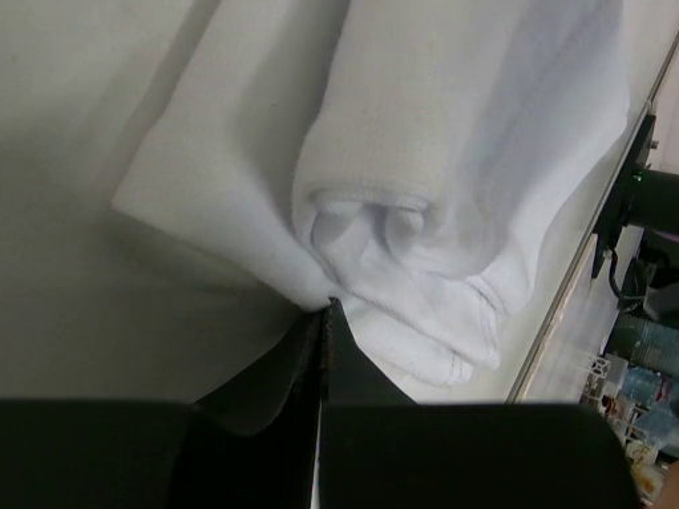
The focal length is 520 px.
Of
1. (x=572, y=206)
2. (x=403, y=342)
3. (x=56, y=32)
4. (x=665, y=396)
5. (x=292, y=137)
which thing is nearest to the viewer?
(x=56, y=32)

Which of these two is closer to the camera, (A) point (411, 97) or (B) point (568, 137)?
(A) point (411, 97)

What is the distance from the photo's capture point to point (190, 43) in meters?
0.088

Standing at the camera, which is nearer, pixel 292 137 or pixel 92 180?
pixel 92 180

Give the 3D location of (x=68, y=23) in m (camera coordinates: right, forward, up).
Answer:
(-0.038, 0.073, 0.033)

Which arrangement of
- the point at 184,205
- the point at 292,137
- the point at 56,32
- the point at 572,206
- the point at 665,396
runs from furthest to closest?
the point at 665,396, the point at 572,206, the point at 292,137, the point at 184,205, the point at 56,32

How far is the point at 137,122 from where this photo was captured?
85 millimetres

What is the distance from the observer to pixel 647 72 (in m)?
0.507

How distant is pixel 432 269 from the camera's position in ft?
0.502

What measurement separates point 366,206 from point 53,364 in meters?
0.074

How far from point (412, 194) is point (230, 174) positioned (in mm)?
37

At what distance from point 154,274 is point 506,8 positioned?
4.33 inches

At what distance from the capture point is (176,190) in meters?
0.092

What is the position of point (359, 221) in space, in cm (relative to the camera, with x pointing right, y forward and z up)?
(0.5, 12.7, 0.8)

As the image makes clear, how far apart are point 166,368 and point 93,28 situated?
0.064 m

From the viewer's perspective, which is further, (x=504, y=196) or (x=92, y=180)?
(x=504, y=196)

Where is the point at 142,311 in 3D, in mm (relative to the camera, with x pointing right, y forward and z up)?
(-37, 97, -11)

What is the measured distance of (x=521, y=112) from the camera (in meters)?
0.162

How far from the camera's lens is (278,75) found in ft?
0.346

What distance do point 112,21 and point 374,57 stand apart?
52 millimetres

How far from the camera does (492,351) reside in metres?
0.200

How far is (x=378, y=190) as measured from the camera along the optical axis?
0.106m
